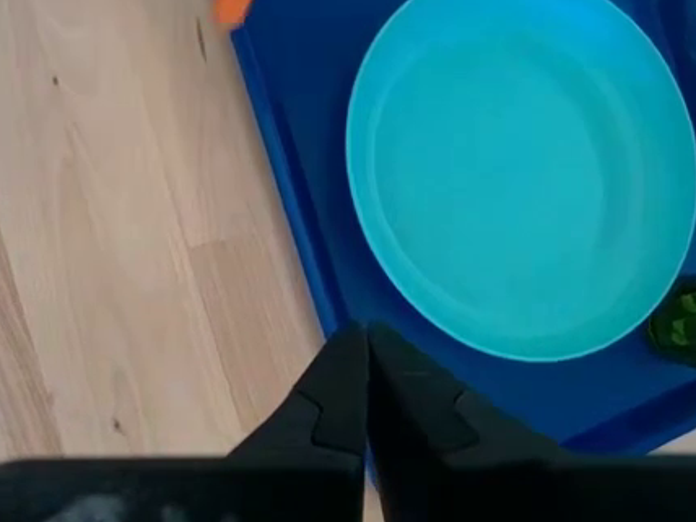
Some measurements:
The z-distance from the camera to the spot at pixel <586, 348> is 33.2 centimetres.
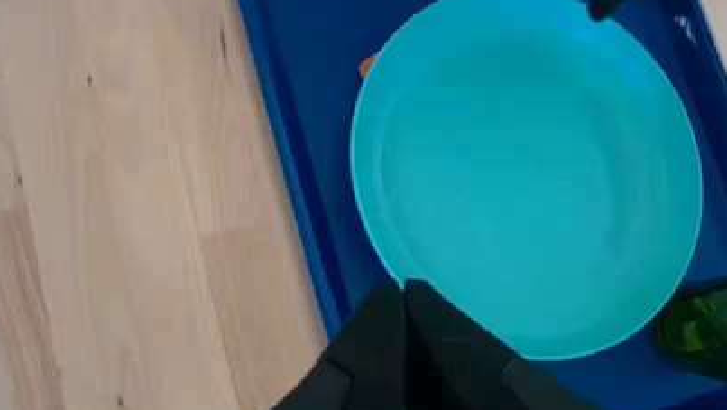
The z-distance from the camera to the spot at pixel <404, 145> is 39.4 centimetres.
